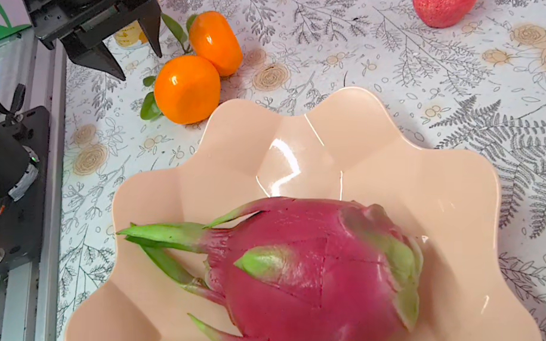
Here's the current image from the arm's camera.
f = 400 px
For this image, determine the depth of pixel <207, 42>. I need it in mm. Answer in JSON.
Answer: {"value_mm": 393}
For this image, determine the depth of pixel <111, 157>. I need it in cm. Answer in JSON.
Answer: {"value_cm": 40.5}
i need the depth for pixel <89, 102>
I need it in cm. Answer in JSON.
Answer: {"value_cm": 46.7}
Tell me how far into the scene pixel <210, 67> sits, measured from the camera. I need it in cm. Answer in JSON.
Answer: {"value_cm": 38.3}
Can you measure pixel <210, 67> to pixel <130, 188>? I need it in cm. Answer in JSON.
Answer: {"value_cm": 15.0}
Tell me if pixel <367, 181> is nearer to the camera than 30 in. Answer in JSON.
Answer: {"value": true}
